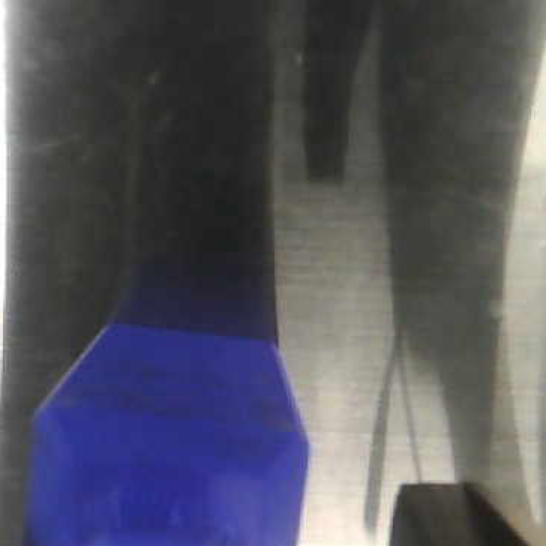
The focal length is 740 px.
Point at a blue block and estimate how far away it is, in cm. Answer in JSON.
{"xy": [168, 471], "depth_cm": 10.8}
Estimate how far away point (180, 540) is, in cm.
10.4
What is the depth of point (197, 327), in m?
0.18
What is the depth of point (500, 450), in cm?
18.8
